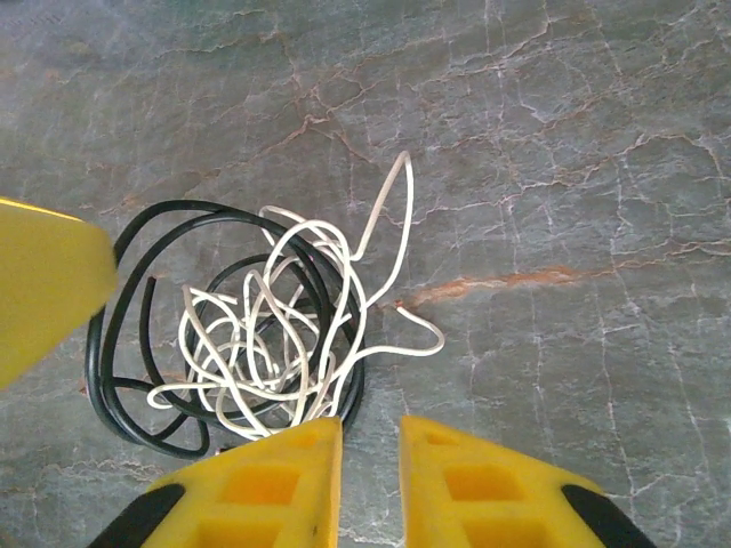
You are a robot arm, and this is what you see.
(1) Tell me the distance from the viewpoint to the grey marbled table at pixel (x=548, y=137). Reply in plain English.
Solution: Roughly 6.0 inches.
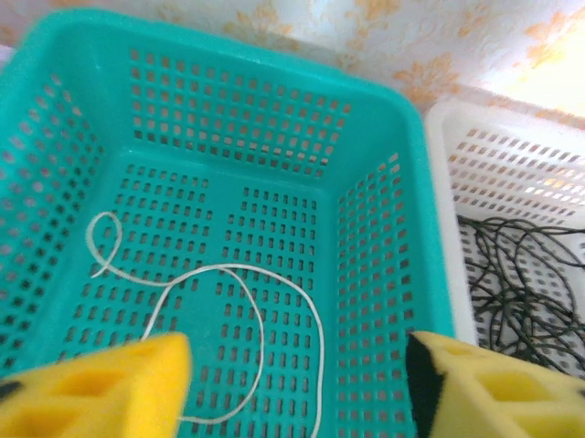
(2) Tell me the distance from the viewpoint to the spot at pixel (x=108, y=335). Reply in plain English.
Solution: Roughly 9.3 inches.
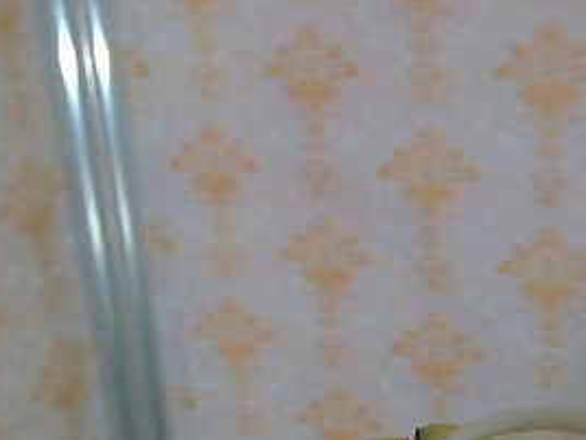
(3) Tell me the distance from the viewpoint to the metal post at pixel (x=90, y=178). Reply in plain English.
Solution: Roughly 22.7 inches.
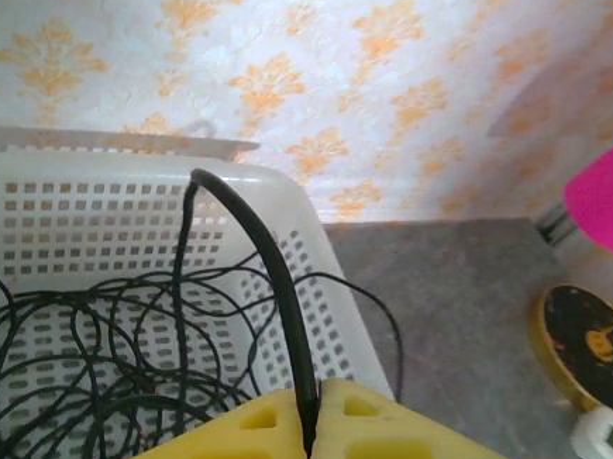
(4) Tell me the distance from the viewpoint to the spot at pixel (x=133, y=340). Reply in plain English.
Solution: Roughly 15.7 inches.
